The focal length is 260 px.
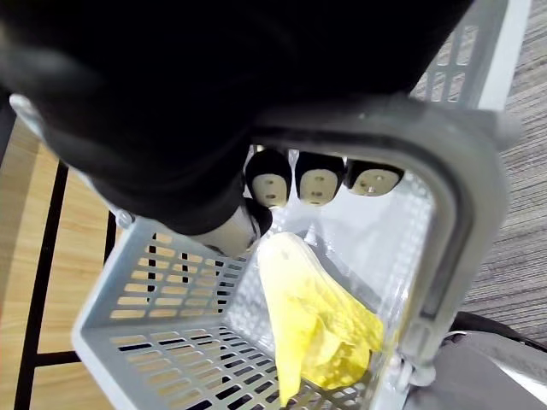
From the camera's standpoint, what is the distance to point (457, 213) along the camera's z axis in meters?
0.061

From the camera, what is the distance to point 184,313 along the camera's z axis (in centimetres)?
32.2

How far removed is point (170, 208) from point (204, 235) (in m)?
0.023

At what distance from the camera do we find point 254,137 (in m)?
0.066

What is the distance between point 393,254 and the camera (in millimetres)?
298

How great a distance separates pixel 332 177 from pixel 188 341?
281 millimetres

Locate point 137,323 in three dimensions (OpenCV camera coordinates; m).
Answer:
(-0.142, 0.119, 0.284)

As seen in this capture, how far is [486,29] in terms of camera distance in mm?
151

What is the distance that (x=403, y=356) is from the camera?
0.126 m

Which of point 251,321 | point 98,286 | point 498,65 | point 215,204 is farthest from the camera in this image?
point 251,321

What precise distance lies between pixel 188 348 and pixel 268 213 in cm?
24.0

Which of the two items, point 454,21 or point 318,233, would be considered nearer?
point 454,21

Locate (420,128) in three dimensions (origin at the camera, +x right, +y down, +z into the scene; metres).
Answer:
(0.031, -0.018, 0.053)

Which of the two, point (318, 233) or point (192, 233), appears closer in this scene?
point (192, 233)

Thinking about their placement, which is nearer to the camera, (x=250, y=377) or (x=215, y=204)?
(x=215, y=204)

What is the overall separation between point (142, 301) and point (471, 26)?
36.6 centimetres

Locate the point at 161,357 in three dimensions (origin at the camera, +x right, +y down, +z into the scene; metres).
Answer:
(-0.104, 0.141, 0.255)

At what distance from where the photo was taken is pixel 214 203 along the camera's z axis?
7.3 centimetres

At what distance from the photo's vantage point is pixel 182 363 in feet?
0.844

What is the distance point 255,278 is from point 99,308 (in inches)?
7.45

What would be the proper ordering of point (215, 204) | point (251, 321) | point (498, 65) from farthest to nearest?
1. point (251, 321)
2. point (498, 65)
3. point (215, 204)

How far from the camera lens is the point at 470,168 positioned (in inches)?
2.11
